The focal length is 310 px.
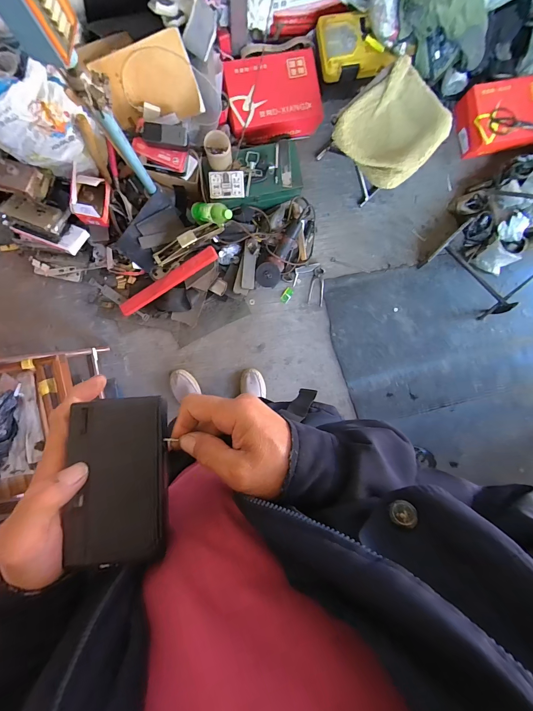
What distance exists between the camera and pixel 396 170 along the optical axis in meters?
0.967

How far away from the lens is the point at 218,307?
1.252 meters

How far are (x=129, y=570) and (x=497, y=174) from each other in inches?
55.09

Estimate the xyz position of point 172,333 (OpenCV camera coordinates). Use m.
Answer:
(-0.373, -0.088, 1.253)

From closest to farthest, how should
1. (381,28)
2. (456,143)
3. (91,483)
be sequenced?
(91,483) → (381,28) → (456,143)

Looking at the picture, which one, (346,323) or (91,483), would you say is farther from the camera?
(346,323)

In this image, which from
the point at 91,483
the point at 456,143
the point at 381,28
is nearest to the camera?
the point at 91,483

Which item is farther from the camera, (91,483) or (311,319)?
(311,319)

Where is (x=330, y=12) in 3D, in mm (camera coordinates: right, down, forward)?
(191, -1030, 946)

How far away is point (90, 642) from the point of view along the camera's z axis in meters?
0.190

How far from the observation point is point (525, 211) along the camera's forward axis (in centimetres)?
97.9

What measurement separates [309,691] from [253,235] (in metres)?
1.211

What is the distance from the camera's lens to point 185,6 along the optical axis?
83.1cm

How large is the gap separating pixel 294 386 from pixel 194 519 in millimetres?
1066

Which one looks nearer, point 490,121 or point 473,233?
point 490,121

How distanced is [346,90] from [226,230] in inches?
23.13

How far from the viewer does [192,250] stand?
3.716 feet

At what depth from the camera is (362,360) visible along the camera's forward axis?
132.0cm

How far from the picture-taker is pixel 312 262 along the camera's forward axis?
1271mm

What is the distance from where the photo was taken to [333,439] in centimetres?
28.8

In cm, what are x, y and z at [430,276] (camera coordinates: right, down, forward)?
(63.6, -30.6, 121.8)

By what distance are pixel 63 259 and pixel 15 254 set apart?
0.588 ft

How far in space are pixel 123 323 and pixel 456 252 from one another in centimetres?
128.6
